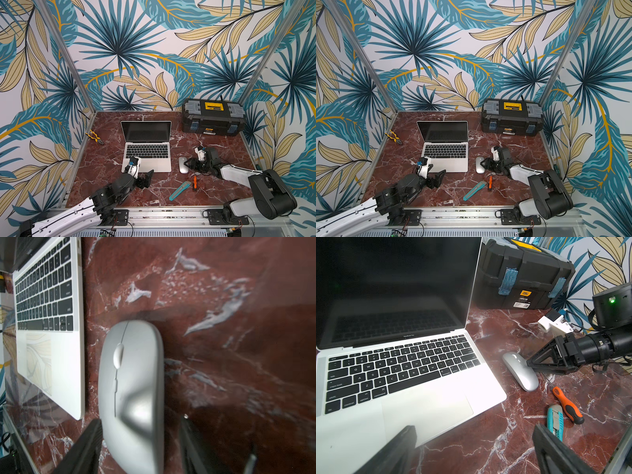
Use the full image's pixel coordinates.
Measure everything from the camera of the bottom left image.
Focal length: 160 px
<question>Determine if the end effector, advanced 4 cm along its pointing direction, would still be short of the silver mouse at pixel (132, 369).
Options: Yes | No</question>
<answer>No</answer>
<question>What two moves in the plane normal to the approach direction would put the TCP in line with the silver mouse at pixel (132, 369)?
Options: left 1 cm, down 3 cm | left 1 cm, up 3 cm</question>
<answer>left 1 cm, up 3 cm</answer>
